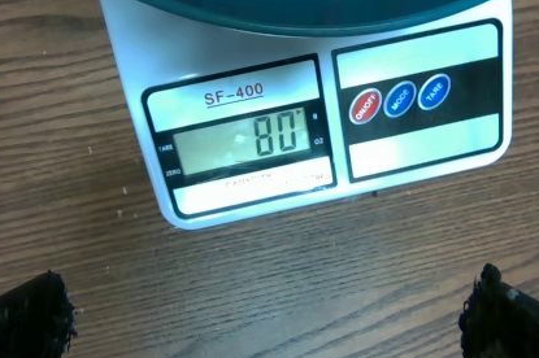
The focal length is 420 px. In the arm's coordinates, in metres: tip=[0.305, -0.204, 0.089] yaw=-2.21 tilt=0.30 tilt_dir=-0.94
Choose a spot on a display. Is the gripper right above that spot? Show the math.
Display: pixel (244, 139)
Where the gripper would land: (257, 196)
Gap right in the image ≈ -0.005 m
Gap up in the image ≈ 0.025 m
Image right, in the arm's axes = (cos(yaw), sin(yaw)) = (cos(-2.21), sin(-2.21)) = (-0.597, -0.803)
Image up, in the arm's axes = (-sin(yaw), cos(yaw)) = (0.803, -0.597)
Move = gap right · image right + gap up · image up = -0.005 · (-0.597, -0.803) + 0.025 · (0.803, -0.597) = (0.023, -0.011) m
Goal = tip + move = (0.305, -0.204) + (0.023, -0.011) = (0.328, -0.215) m
Length of the move = √(0.023² + (-0.011)²) = 0.025 m
Lined up (within 0.02 m)? 0.025 ≥ 0.02, so no
